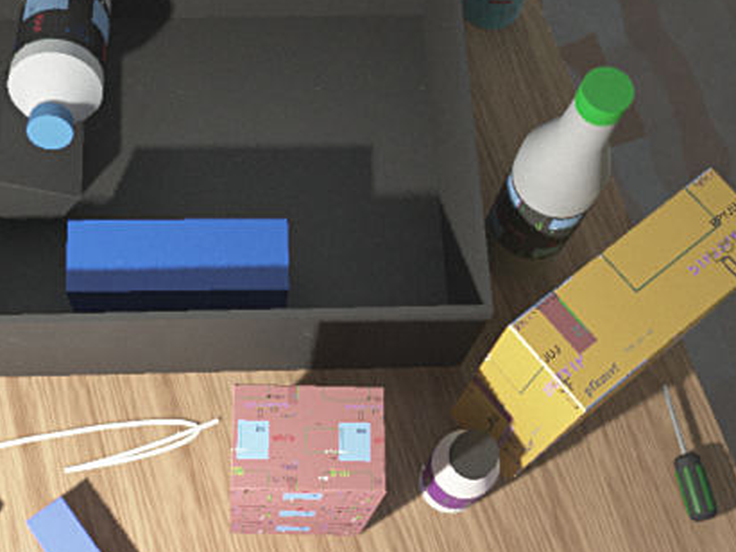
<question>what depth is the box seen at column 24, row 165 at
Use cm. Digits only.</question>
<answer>83.2</answer>
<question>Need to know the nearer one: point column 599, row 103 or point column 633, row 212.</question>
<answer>point column 599, row 103</answer>
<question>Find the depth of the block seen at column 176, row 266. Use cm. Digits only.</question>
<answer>81.0</answer>
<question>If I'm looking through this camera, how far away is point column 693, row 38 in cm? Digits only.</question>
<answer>177.7</answer>
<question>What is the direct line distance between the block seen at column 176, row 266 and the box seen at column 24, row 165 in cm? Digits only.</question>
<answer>13.3</answer>
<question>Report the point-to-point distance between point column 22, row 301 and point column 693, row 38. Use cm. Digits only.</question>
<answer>120.9</answer>
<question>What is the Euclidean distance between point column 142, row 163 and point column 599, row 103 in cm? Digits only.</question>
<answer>36.7</answer>
